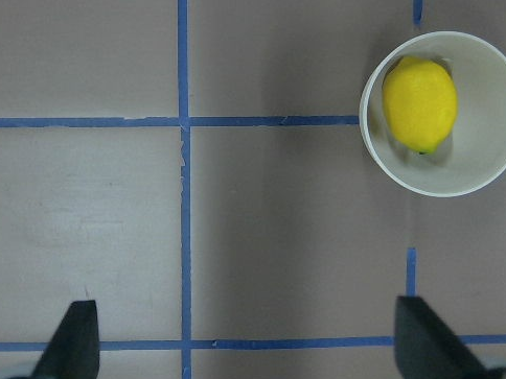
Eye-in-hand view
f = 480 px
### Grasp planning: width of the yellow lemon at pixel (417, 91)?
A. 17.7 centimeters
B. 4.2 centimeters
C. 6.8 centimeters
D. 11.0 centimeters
C

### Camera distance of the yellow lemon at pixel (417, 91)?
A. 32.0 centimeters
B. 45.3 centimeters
B

